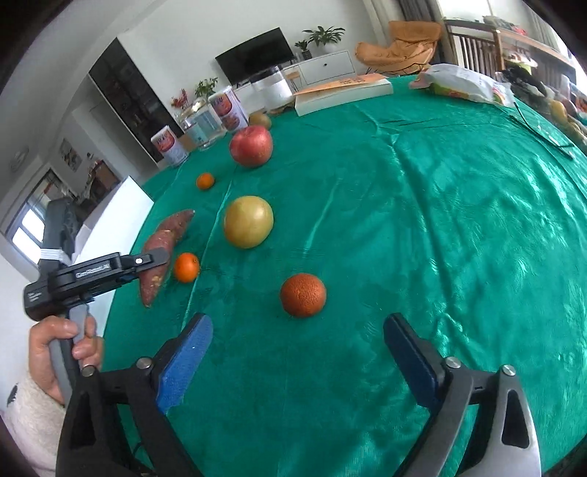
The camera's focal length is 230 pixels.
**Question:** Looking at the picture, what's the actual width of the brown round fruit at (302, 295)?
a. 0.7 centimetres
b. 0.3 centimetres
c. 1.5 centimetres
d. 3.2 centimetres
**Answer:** d

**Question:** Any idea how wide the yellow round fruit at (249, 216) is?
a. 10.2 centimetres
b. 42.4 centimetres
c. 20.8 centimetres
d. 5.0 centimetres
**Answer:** d

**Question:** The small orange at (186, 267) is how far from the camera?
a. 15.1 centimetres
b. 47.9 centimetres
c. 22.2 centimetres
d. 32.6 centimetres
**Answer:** c

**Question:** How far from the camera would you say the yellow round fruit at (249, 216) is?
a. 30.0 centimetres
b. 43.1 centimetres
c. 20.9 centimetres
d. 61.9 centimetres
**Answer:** c

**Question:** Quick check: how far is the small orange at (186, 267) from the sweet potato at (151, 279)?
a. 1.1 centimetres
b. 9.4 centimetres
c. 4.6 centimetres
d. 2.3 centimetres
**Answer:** c

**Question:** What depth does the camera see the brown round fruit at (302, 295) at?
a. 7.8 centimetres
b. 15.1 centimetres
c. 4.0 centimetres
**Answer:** b

